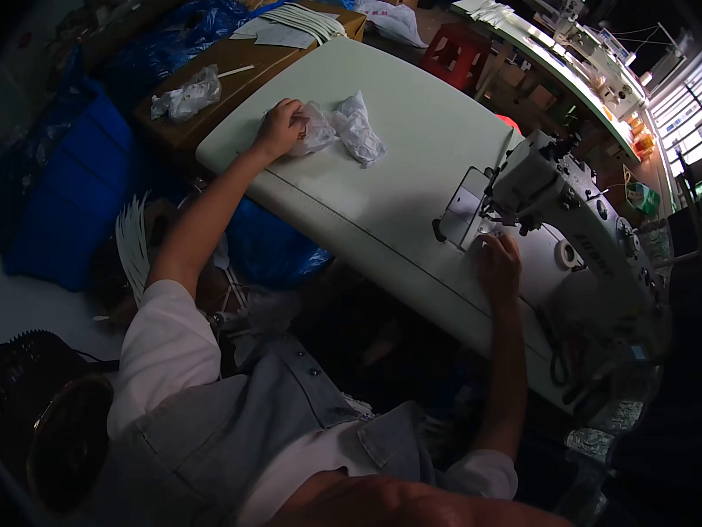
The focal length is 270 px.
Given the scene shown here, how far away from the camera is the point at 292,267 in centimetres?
105.0

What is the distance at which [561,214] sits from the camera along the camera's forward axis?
0.874ft

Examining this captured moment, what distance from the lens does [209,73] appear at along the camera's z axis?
57.4 cm

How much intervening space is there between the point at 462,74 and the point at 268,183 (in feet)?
4.605

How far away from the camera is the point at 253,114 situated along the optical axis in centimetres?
47.3

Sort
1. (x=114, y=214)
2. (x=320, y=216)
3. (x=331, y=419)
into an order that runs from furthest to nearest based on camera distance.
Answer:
1. (x=114, y=214)
2. (x=320, y=216)
3. (x=331, y=419)

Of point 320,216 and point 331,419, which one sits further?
point 320,216

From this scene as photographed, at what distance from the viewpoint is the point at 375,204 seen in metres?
0.453

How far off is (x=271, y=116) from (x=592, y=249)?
52.7 cm

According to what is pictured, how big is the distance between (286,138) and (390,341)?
49.3cm

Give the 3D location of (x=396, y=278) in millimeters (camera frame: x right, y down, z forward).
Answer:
(75, 24, 440)

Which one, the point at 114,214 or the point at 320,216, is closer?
the point at 320,216

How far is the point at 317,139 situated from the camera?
407 mm

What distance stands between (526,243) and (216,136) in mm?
667

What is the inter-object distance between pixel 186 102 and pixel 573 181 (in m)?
0.955

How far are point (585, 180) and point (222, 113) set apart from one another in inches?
34.33

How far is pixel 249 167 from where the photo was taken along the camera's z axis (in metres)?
0.355

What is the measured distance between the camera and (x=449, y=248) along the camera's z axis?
1.461 feet

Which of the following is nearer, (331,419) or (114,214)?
(331,419)

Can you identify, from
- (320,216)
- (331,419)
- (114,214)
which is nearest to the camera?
(331,419)

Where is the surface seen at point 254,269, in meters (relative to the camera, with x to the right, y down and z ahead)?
(-0.401, 0.024, 1.075)

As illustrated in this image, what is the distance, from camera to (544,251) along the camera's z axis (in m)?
0.455

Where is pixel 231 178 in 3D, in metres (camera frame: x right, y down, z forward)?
(-0.168, -0.120, 0.338)
